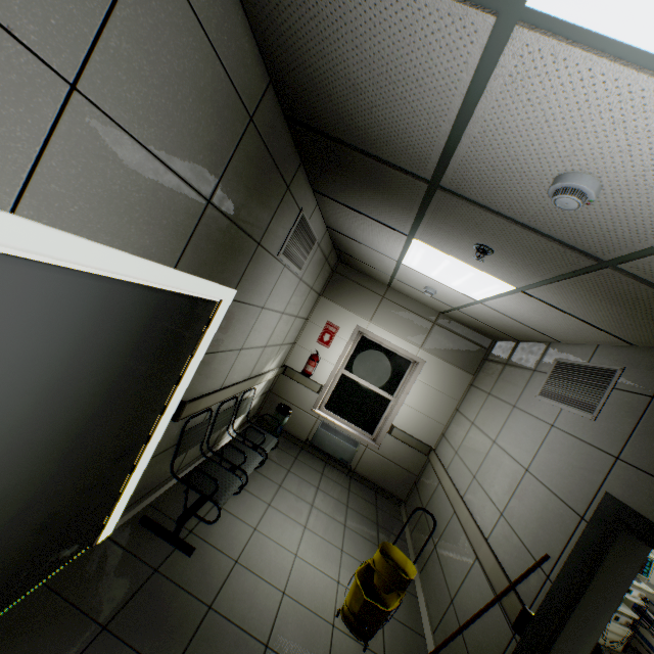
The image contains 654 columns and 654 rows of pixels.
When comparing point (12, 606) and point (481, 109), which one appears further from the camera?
point (12, 606)

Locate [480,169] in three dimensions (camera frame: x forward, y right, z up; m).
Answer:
(1.51, 0.71, 0.73)

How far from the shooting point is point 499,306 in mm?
3457

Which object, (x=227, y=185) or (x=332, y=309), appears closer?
(x=227, y=185)

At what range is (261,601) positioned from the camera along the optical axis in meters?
2.72

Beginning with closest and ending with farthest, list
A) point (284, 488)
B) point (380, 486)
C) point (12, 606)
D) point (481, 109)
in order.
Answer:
1. point (481, 109)
2. point (12, 606)
3. point (284, 488)
4. point (380, 486)

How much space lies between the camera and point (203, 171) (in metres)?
1.59

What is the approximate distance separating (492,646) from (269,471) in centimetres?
302

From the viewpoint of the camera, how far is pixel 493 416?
14.0 ft

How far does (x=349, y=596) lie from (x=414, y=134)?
3.59 meters

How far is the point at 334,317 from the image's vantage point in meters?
5.92

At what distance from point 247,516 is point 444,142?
12.6ft

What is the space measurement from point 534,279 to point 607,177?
1.28 meters

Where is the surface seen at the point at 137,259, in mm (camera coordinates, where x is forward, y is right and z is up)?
(1445, -838, 300)

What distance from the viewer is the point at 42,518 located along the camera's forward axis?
175cm

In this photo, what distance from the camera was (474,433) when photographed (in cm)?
449

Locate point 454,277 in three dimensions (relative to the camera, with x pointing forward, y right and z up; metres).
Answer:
(3.30, 1.28, 0.50)

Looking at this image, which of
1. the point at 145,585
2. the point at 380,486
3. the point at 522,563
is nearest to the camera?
the point at 145,585

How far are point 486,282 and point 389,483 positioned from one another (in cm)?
422

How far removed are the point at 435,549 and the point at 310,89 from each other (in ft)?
15.4

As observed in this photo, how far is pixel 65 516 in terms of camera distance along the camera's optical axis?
6.37ft

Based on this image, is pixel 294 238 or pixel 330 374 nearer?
pixel 294 238

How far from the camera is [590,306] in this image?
2.32 m
